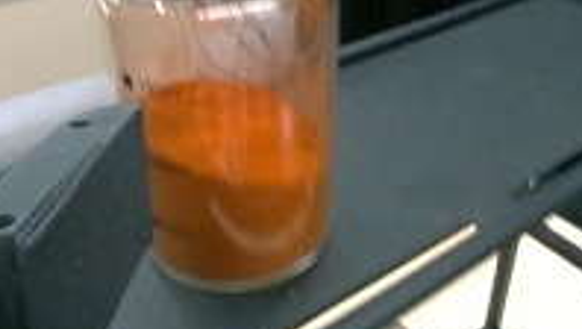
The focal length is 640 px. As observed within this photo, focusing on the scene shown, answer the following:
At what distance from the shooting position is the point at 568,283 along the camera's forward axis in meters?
0.598

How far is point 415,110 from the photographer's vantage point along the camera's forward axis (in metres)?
0.287

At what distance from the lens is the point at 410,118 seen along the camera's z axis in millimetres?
281

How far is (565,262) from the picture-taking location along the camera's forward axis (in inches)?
24.43

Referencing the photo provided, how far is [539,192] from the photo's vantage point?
235mm

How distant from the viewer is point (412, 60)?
325mm

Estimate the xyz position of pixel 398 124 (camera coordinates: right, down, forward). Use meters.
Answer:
(0.047, -0.018, 0.279)

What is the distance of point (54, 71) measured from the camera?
5.384 ft

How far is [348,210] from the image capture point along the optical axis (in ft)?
0.783

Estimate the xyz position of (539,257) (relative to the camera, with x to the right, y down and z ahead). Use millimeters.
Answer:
(245, 91, 628)

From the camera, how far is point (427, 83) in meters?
0.305
